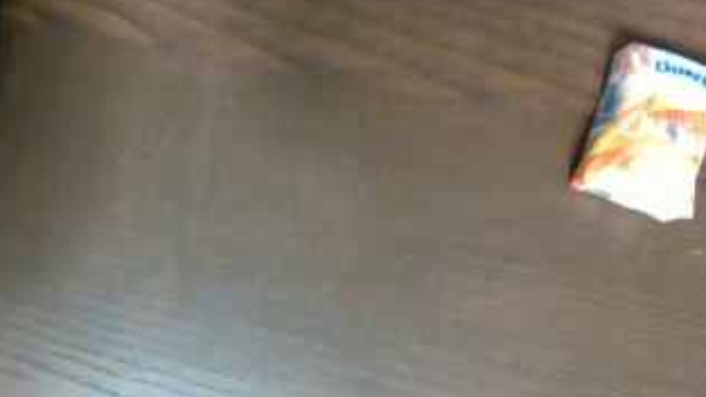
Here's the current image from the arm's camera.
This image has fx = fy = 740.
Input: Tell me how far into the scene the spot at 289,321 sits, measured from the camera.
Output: Roughly 369 mm from the viewpoint.
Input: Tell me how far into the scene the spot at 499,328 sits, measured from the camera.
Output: Roughly 382 mm from the viewpoint.
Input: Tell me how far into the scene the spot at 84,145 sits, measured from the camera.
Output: Roughly 362 mm from the viewpoint.
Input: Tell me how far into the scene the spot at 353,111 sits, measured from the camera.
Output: Roughly 381 mm from the viewpoint.
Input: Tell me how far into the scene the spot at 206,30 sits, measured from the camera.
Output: Roughly 374 mm from the viewpoint.
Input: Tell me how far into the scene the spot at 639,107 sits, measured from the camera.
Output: Roughly 364 mm from the viewpoint.
